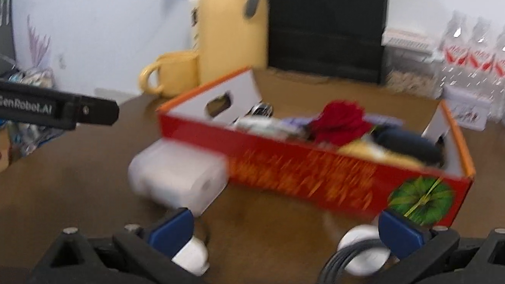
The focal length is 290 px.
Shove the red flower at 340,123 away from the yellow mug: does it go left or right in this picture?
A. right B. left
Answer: A
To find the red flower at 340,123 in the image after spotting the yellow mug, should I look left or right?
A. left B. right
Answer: B
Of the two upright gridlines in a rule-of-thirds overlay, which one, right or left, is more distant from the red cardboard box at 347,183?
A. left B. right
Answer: A
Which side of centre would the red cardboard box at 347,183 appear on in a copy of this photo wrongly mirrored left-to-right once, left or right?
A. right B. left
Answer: B
